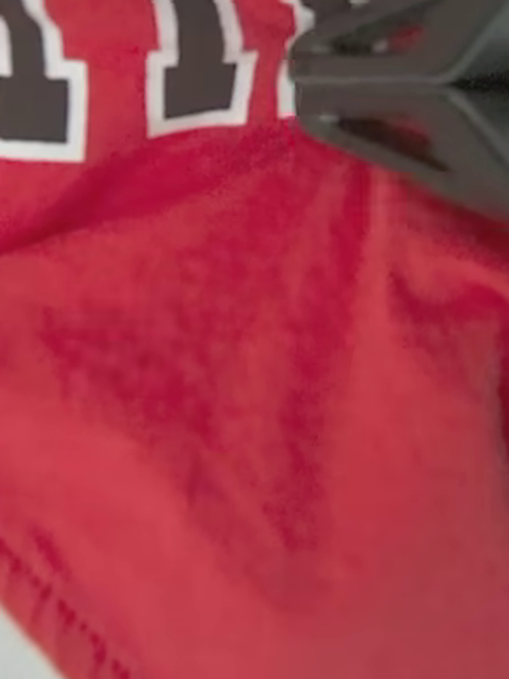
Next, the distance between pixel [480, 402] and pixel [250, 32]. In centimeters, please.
A string stretched from pixel [480, 402] to pixel [250, 32] would measure 4.8 cm.
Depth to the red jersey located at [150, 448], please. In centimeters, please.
Along the camera's viewing axis, the red jersey located at [150, 448] is 11.5 cm out.
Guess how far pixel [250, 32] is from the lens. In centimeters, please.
From the viewpoint of this photo, pixel [250, 32] is 9.2 cm away.
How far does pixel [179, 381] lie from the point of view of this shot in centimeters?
Pixel [179, 381] sits 11.3 cm from the camera.
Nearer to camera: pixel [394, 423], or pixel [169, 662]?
Comparing pixel [394, 423] and pixel [169, 662], the smaller distance from the camera belongs to pixel [394, 423].
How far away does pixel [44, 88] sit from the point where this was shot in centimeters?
Seen from the camera, pixel [44, 88] lies at a depth of 10.0 cm.
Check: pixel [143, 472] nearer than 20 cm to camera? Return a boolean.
True
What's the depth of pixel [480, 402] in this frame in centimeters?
The estimated depth of pixel [480, 402] from the camera is 10.0 cm.
